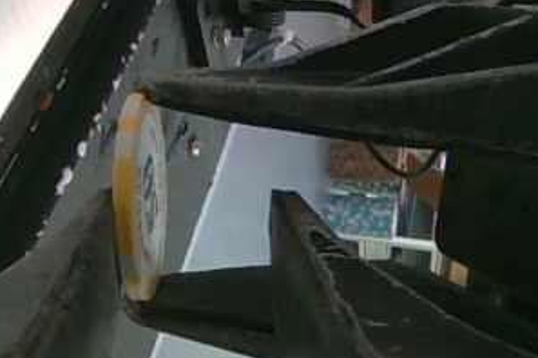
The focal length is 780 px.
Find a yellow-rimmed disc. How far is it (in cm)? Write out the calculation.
Pixel: (138, 141)
Opposite edges: (139, 93), (139, 299)
Apparent size = 299 − 93 = 206 px
Physical size ≈ 3.8 cm
Distance = focal length × physical size / apparent size = 780 × 3.8 / 206 = 14.4 cm
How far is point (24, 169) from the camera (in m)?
0.265
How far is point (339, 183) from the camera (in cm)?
71.2
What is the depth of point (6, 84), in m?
0.227
